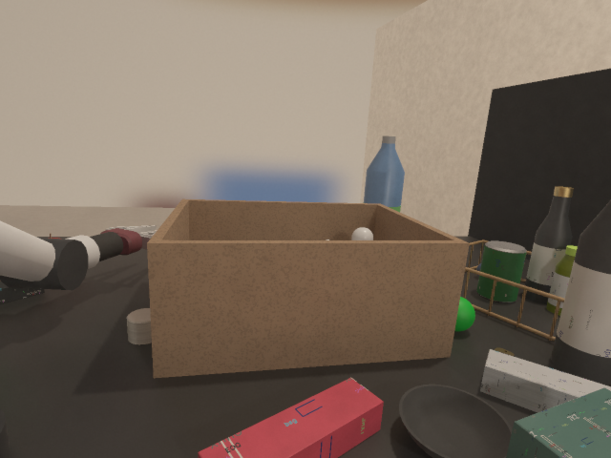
Is the cylinder at [139, 326] more in the foreground than the can at [502, 266]? Write 1 for yes and 0 for no.

1

Report the depth difference of the bottle at [550, 244] with respect to point [442, 253]. (Unit: cm)

22.5 cm farther.

Range to point [347, 406]? (Unit: cm)

Approximately 35.8 cm.

How far does the camera sit from point [610, 253]? (Unit: cm)

44.5 cm or so.

Distance, the cylinder at [139, 326] to the bottle at [550, 244]? (Unit: cm)

The distance is about 73.7 cm.

How far does the camera sit from point [231, 358]? (Unit: cm)

Approximately 45.2 cm.

